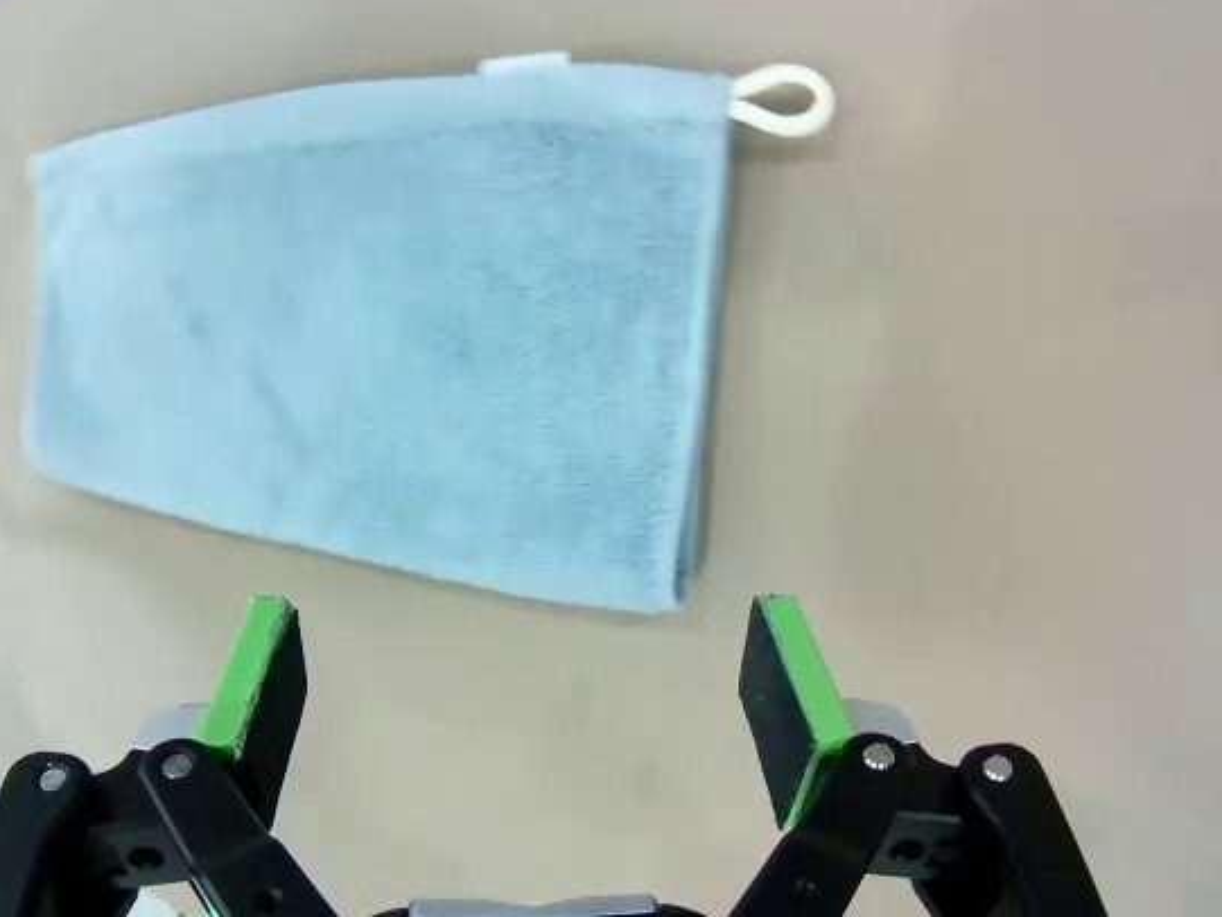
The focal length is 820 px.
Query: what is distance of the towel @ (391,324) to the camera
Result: 29.7 cm
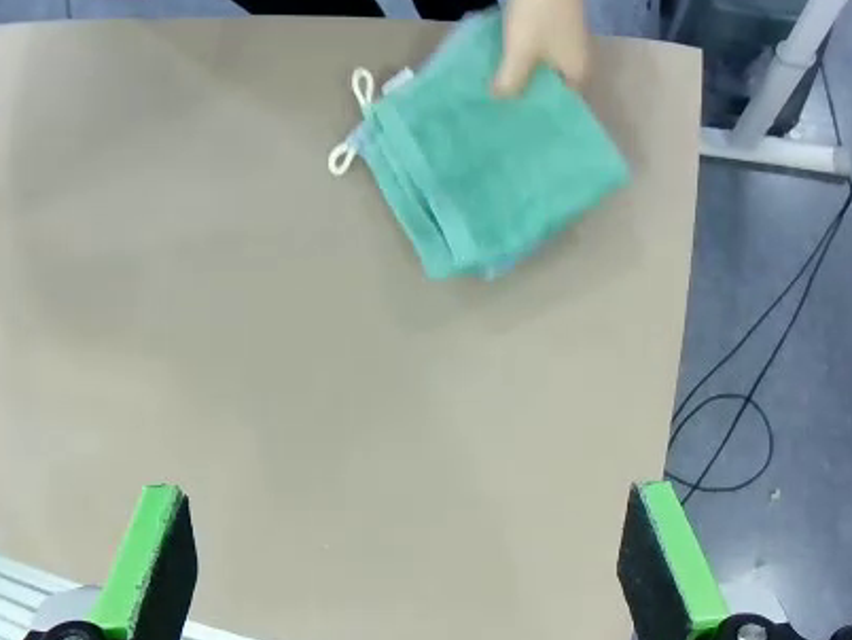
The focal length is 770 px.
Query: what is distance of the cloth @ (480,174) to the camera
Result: 62.0 cm
